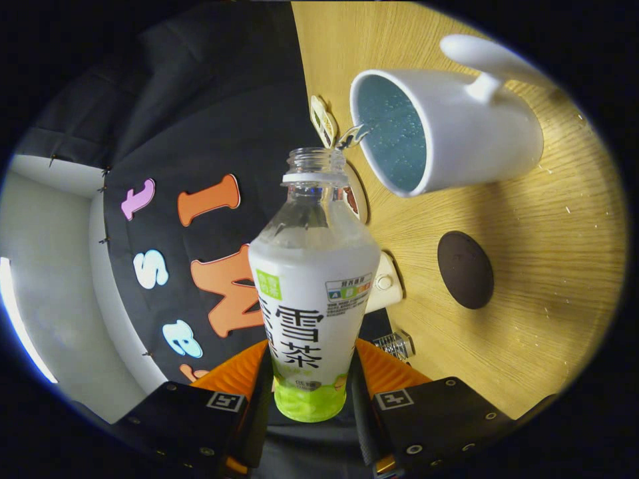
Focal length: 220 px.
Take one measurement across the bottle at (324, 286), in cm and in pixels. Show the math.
Actual span ≈ 5.0 cm
Opposite edges: (252, 269), (367, 297)
Apparent span = √((367 - 252)² + (297 - 269)²) = 118 px
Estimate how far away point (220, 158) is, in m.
0.761
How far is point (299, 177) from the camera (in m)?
0.084
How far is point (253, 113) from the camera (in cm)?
74.7
